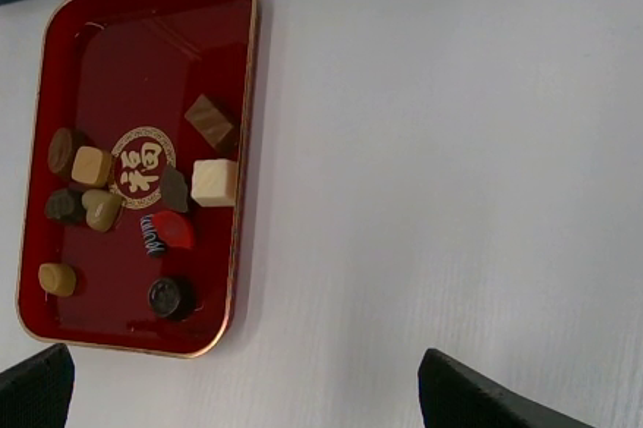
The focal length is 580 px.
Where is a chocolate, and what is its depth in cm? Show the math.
Pixel: (211, 120)
Edges: (193, 104), (235, 146)
Span in the image = sqrt((235 - 193)**2 + (146 - 104)**2) = 59 px
Real span ~ 3.7 cm
Depth = focal length * real span / span in the image = 580 * 3.7 / 59 = 36.4 cm
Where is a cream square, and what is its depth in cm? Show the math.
Pixel: (214, 182)
Edges: (213, 160), (213, 205)
Span in the image = 205 - 160 = 45 px
Real span ~ 2.7 cm
Depth = focal length * real span / span in the image = 580 * 2.7 / 45 = 34.8 cm
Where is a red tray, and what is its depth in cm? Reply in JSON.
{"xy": [132, 53], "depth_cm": 39.3}
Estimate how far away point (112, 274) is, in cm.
38.4
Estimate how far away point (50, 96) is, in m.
0.41
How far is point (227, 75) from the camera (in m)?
0.36
